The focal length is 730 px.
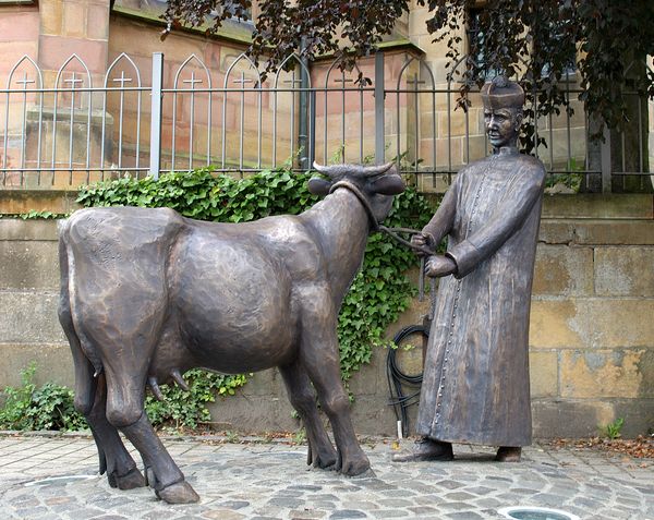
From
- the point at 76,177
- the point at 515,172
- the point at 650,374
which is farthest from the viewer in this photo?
the point at 76,177

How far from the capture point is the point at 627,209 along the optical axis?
257 inches

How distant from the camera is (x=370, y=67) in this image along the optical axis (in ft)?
34.4

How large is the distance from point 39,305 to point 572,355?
489 centimetres

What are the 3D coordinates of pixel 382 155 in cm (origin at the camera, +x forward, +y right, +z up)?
(687, 52, 99)

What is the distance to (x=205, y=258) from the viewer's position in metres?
3.22

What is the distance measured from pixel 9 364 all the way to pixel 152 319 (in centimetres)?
440

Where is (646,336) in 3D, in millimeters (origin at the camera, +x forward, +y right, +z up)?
(6398, 2805, -669)

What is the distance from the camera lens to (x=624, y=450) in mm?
5984

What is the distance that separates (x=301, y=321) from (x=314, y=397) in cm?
51

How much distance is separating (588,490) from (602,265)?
136 inches

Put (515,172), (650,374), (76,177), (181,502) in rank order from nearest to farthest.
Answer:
(181,502) → (515,172) → (650,374) → (76,177)

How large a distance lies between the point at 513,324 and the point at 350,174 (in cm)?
127

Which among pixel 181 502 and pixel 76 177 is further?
pixel 76 177

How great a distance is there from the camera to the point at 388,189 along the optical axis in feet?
11.8

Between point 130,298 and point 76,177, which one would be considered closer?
point 130,298

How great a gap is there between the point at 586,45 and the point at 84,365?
441 cm

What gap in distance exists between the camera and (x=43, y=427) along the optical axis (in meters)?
6.58

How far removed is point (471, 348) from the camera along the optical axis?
404cm

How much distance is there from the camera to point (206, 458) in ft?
13.6

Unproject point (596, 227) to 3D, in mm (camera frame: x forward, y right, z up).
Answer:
(6512, 2407, 292)

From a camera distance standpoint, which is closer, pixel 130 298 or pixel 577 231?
pixel 130 298

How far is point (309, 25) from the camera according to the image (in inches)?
265
